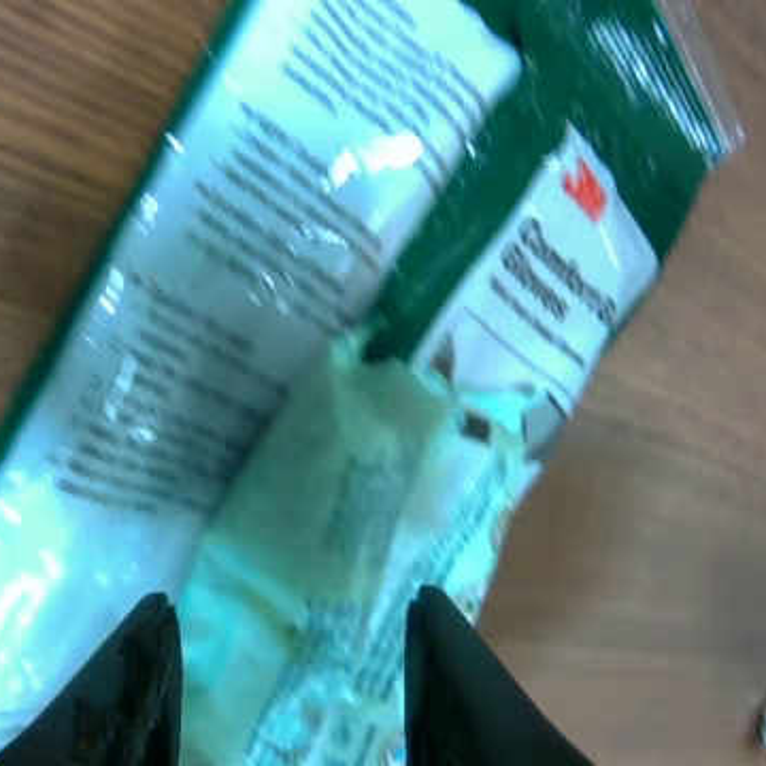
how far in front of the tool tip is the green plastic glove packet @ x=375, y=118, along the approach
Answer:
Moving straight along its axis, the tool tip reaches the level of the green plastic glove packet @ x=375, y=118 after 67 mm.
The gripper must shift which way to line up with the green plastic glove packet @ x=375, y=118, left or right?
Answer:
The green plastic glove packet @ x=375, y=118 lies to the gripper's right.
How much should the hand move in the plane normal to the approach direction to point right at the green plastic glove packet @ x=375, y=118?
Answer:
To line the gripper up with the green plastic glove packet @ x=375, y=118 in its own frame, it should move 16 mm to the right and 60 mm up.
